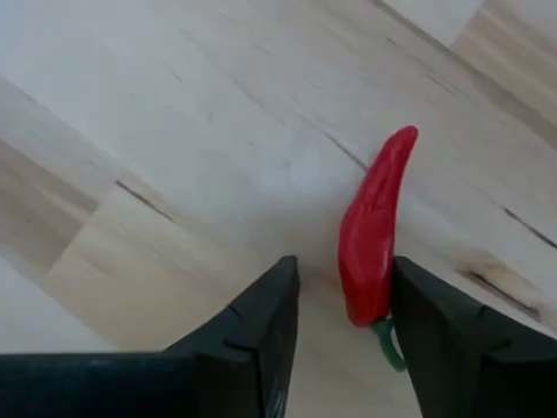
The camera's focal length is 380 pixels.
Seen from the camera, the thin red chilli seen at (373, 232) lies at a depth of 96 mm.
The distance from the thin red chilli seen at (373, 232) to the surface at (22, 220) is 96 mm.
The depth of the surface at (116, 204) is 108 mm.
